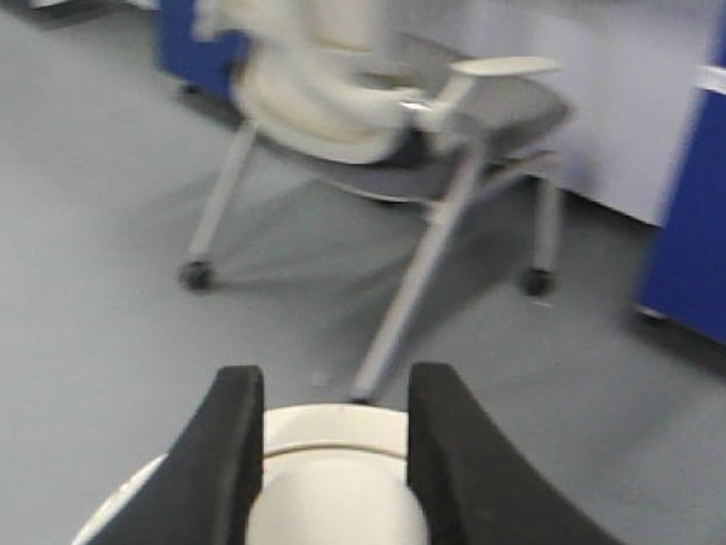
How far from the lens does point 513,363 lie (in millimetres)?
1588

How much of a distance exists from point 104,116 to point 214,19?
1091 millimetres

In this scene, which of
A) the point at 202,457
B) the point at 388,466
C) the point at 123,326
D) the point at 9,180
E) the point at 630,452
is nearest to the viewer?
the point at 202,457

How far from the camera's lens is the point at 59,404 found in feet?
4.73

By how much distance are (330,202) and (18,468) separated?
0.93 meters

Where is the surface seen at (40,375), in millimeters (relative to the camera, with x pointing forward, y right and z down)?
(1491, -565, 180)

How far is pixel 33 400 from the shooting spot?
1.45 m

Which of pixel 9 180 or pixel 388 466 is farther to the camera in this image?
pixel 9 180

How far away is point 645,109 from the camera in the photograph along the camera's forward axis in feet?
5.83

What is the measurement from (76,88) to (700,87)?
177.0 centimetres

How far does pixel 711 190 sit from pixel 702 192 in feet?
0.05

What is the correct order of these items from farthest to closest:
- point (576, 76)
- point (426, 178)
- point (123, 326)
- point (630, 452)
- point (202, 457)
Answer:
point (576, 76), point (123, 326), point (630, 452), point (426, 178), point (202, 457)

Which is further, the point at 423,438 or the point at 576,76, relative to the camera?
the point at 576,76

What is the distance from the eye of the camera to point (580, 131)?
6.270ft

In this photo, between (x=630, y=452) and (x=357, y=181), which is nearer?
(x=357, y=181)

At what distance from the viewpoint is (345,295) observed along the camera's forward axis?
5.626 ft

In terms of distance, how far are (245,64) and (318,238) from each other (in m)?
0.53

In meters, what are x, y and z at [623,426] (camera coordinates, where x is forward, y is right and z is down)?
(1.476, 0.437, 0.258)

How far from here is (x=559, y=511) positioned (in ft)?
0.28

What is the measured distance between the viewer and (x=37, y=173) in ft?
6.70

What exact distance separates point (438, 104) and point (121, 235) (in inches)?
37.18

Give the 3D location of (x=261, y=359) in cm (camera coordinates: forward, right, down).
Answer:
(155.2, -18.5, 15.8)

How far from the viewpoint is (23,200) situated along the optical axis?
6.367ft
